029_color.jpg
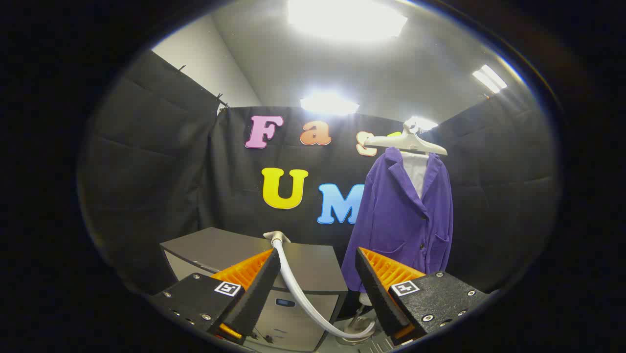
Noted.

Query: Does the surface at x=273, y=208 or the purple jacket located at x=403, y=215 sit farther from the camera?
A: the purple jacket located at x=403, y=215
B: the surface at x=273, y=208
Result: B
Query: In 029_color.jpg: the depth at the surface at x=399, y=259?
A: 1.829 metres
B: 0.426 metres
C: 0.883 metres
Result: B
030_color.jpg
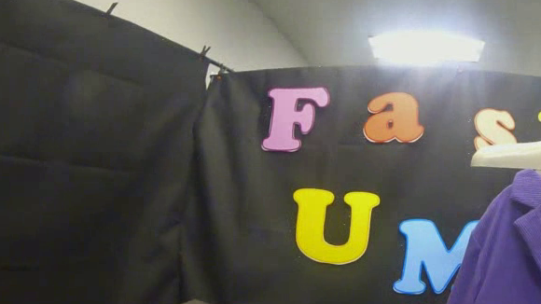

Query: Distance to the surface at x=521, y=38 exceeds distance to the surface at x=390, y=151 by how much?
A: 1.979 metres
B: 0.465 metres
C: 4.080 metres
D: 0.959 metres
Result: D
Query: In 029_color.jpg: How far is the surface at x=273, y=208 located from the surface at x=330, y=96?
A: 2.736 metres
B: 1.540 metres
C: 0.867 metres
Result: A
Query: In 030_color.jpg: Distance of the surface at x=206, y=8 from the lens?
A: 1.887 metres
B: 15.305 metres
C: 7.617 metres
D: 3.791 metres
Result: A
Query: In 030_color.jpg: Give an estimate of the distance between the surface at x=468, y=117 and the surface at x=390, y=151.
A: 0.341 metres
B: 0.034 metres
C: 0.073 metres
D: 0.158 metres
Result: A
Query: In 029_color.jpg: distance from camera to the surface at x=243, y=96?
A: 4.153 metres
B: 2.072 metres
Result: B
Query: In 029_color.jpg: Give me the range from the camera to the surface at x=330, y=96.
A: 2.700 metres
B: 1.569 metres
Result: A
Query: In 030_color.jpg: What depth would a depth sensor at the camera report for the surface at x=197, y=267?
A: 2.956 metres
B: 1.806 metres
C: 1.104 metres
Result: C
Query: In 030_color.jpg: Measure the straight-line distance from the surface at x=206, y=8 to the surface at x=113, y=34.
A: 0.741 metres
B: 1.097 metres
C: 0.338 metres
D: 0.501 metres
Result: B
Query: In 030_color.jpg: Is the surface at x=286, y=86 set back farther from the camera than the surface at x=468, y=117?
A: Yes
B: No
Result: A
